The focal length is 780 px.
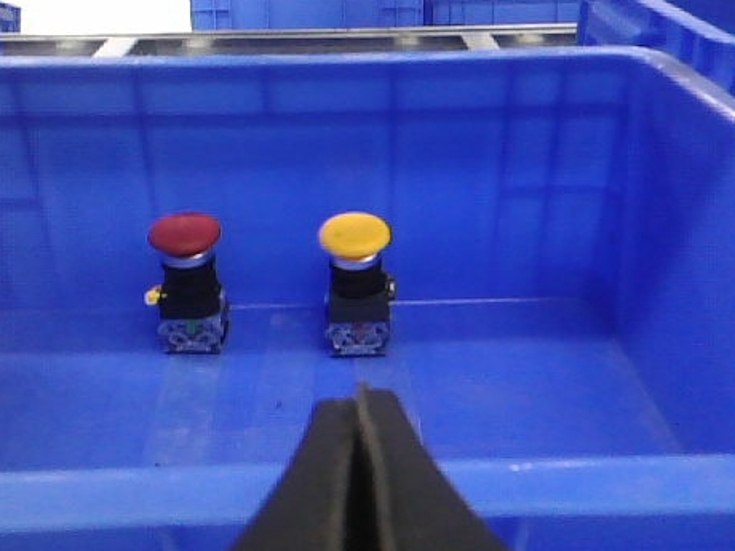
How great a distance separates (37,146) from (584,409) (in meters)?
0.314

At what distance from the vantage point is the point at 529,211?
1.460ft

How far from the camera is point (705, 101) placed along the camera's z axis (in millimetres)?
338

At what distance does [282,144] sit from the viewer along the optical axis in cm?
41.9

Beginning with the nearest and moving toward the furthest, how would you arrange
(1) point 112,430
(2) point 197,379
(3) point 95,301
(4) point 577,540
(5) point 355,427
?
(5) point 355,427, (4) point 577,540, (1) point 112,430, (2) point 197,379, (3) point 95,301

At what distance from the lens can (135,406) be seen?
398 millimetres

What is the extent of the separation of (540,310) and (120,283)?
247 millimetres

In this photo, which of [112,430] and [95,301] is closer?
[112,430]

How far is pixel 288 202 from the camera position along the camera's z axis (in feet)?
1.430

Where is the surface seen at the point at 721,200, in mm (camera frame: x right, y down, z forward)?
(147, -31, 328)

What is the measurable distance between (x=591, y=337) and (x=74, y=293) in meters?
0.299

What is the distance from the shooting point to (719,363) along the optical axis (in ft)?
1.097

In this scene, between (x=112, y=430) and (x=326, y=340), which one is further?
(x=326, y=340)

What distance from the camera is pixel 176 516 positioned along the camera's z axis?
146 mm

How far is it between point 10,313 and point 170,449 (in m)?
0.158

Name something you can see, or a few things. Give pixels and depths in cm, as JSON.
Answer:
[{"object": "yellow button", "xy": [355, 265], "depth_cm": 40.0}, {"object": "red button", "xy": [184, 265], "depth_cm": 40.5}]

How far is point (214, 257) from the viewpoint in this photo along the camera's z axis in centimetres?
41.8

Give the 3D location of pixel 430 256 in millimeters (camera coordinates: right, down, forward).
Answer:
(37, -11, 457)
